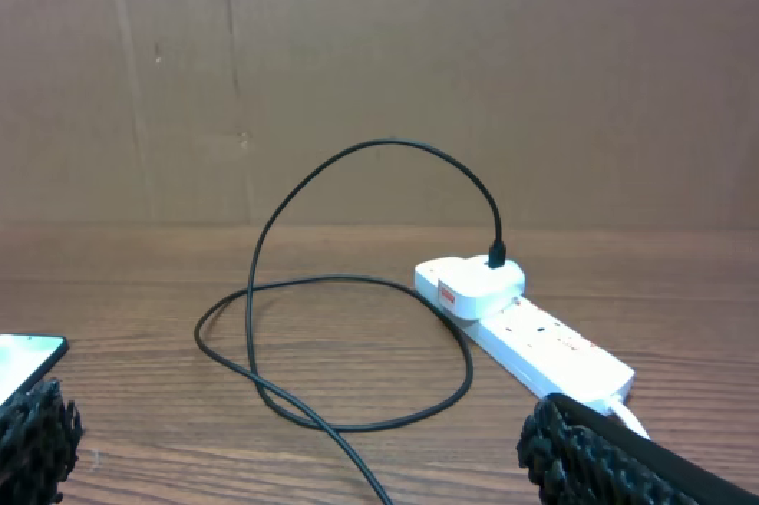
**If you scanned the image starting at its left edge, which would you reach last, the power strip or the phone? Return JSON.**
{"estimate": "the power strip"}

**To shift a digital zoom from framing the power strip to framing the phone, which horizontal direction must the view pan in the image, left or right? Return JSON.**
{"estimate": "left"}

